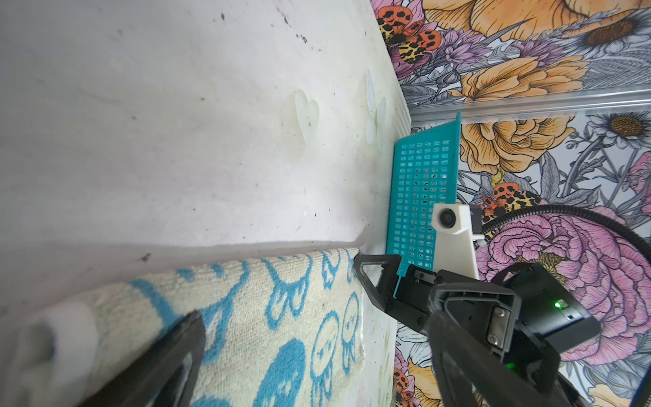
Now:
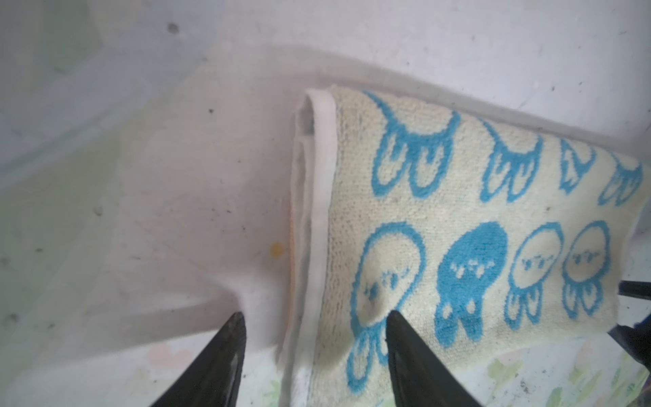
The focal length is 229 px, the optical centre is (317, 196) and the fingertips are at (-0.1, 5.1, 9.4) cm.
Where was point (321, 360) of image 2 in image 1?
out of view
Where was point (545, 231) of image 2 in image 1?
[326, 321]
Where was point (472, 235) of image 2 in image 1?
[276, 363]
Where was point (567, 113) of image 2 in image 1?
[326, 230]
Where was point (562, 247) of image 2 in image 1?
[338, 324]
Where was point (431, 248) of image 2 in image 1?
[240, 403]
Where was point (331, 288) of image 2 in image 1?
out of view
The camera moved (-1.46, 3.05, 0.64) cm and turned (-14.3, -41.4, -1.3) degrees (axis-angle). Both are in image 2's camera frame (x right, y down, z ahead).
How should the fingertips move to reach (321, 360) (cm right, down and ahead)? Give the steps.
Match in image 1: out of view, so can't triangulate
Depth: about 9.5 cm
Right of the camera: about 0.2 cm
Down from the camera: about 6.4 cm
From the fingertips = (right, down, depth) - fingertips = (0.2, 6.4, 9.5) - (-0.1, 5.1, 9.4) = (0.3, 1.3, 0.1) cm
Between the fingers? maybe
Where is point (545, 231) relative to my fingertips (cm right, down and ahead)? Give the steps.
Match in image 1: (326, 321)
Lens distortion: small, but non-square pixels can throw off triangulation
Depth: about 13.4 cm
Right of the camera = (x - centre x) * depth / focal length = (545 - 317) * 13.4 / 229 = 13.3 cm
Down from the camera = (y - centre y) * depth / focal length = (231 - 196) * 13.4 / 229 = 2.0 cm
From the fingertips = (right, down, depth) - fingertips = (13.3, 2.0, 13.4) - (-0.1, 5.1, 9.4) = (13.4, -3.1, 4.0) cm
Between the fingers? no
